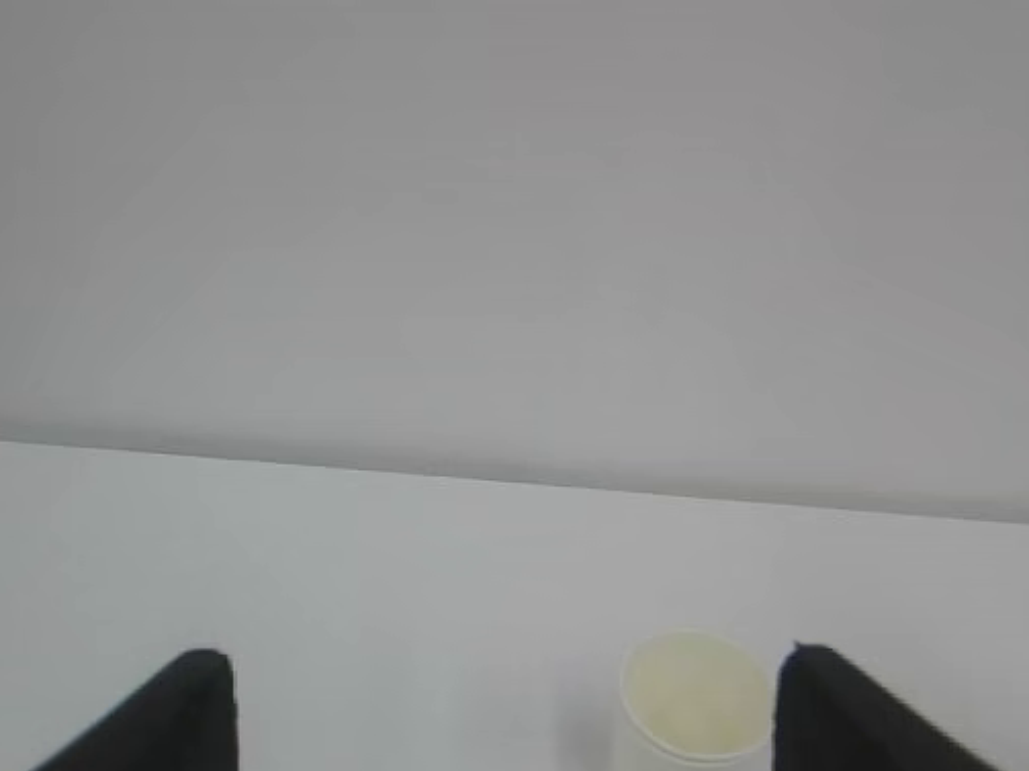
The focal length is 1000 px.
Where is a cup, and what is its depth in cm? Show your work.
Location: (690, 727)
Endpoints: (612, 735), (756, 756)
Size in the image = √((756 − 612)² + (756 − 735)²) = 146 px
Physical size ≈ 6.2 cm
Distance from the camera = focal length × physical size / size in the image = 1000 × 6.2 / 146 = 42.5 cm
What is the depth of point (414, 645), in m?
0.554
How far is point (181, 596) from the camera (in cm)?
56.5
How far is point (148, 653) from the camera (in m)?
0.528
